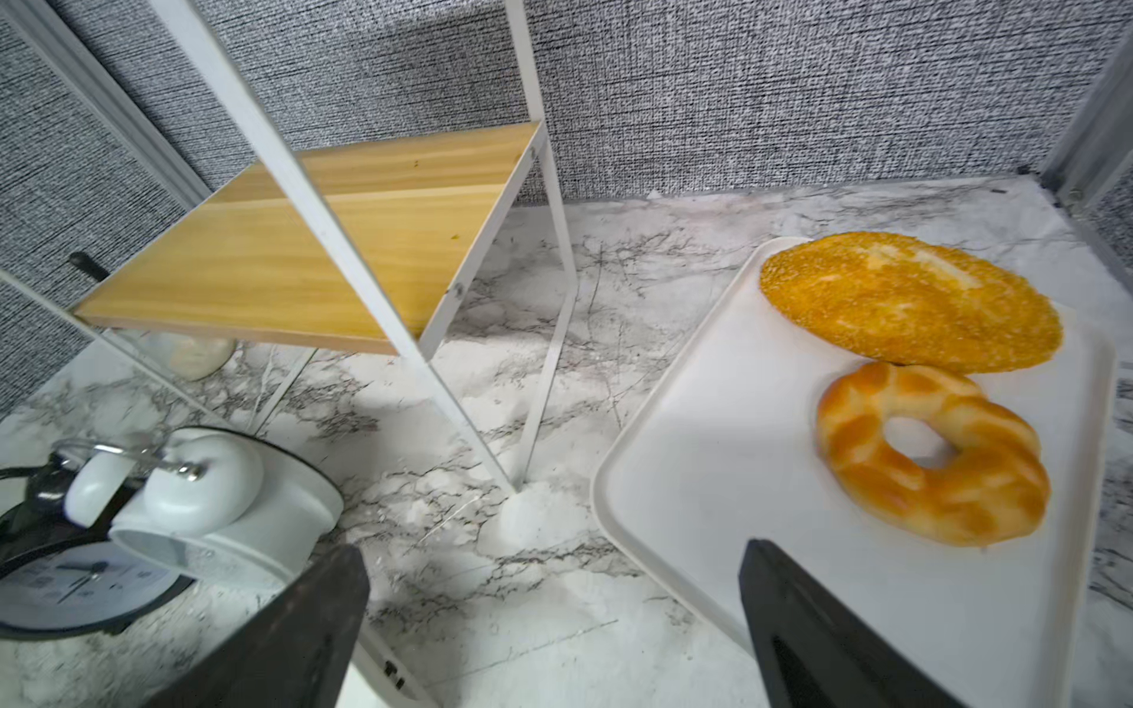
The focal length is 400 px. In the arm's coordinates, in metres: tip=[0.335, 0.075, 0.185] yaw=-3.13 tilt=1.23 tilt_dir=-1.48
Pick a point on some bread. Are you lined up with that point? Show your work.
Bread: pixel (906, 301)
Where the gripper would land if lowered vertically: (620, 671)
Gap right in the picture: about 0.210 m
Gap up in the picture: about 0.170 m
Picture right, in the arm's axes = (cos(yaw), sin(yaw)) = (cos(-3.13), sin(-3.13)) = (-1.000, -0.012)
Picture up, in the arm's axes = (-sin(yaw), cos(yaw)) = (0.012, -1.000)
Move = gap right * picture right + gap up * picture up = 0.210 * (-1.000, -0.012) + 0.170 * (0.012, -1.000) = (-0.208, -0.173) m
New position = tip + move = (0.335, 0.075) + (-0.208, -0.173) = (0.127, -0.098) m
Length of the move = sqrt((-0.208)^2 + (-0.173)^2) = 0.271 m
Lined up (within 0.02 m)? 0.271 >= 0.02, so no
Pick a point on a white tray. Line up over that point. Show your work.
White tray: pixel (714, 475)
Where the gripper would land if lowered vertically: (620, 671)
Gap right in the picture: about 0.075 m
Gap up in the picture: about 0.097 m
Picture right, in the arm's axes = (cos(yaw), sin(yaw)) = (cos(-3.13), sin(-3.13)) = (-1.000, -0.012)
Picture up, in the arm's axes = (-sin(yaw), cos(yaw)) = (0.012, -1.000)
Move = gap right * picture right + gap up * picture up = 0.075 * (-1.000, -0.012) + 0.097 * (0.012, -1.000) = (-0.074, -0.098) m
New position = tip + move = (0.335, 0.075) + (-0.074, -0.098) = (0.261, -0.023) m
Length of the move = sqrt((-0.074)^2 + (-0.098)^2) = 0.123 m
Lined up already (within 0.02 m)? 0.123 >= 0.02, so no
